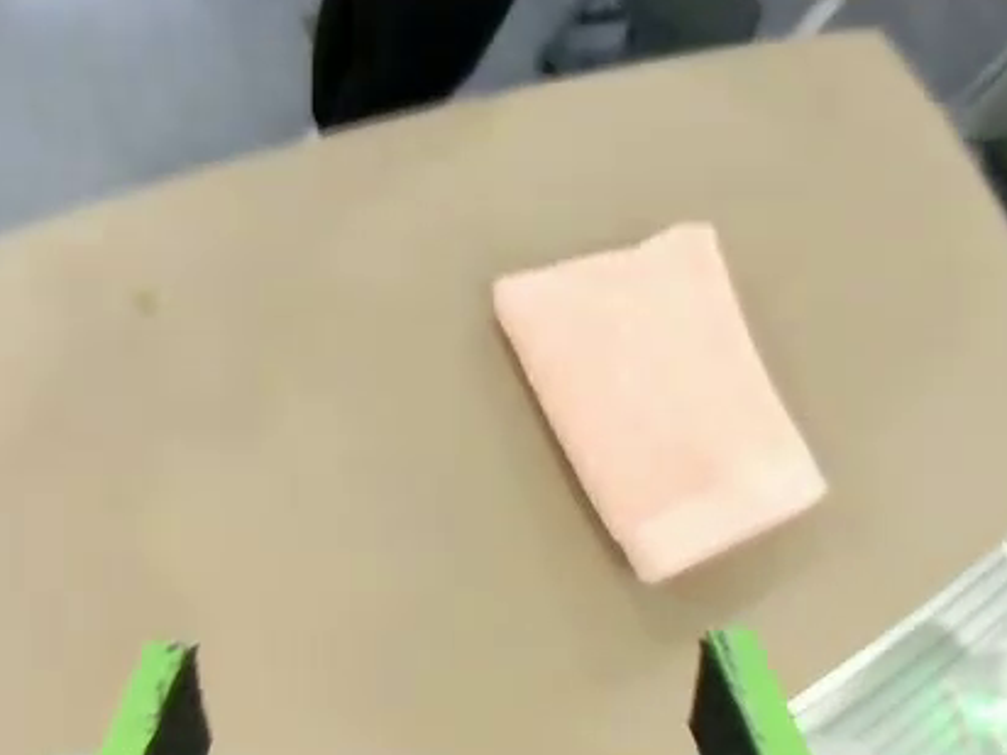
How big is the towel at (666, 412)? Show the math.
Actual size ≈ 24.6 cm
Edge pixels: (597, 255), (726, 547)
Apparent size = √((726 − 597)² + (547 − 255)²) = 319 px
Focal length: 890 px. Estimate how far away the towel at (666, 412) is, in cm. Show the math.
Distance = focal length × actual size / apparent size = 890 × 24.6 / 319 = 68.6 cm
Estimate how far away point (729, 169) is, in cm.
82.2
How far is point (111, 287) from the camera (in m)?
0.643
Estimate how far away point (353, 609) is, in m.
0.610
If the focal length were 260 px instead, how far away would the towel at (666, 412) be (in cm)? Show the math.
Distance = focal length × actual size / apparent size = 260 × 24.6 / 319 = 20.1 cm
